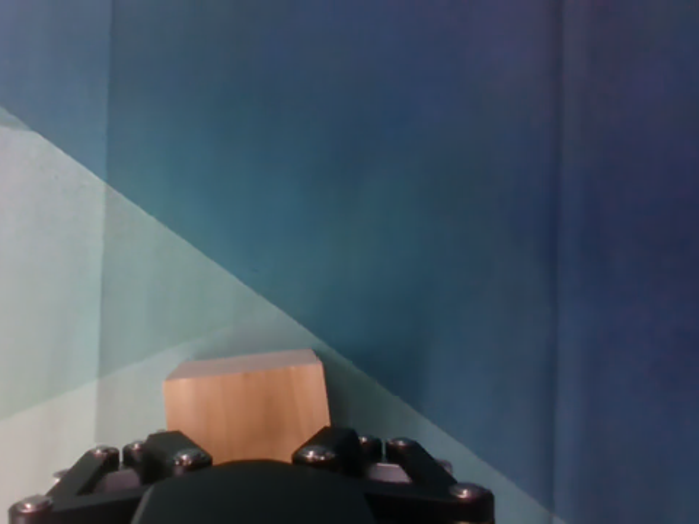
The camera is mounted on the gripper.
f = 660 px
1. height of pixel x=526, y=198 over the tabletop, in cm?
0.0
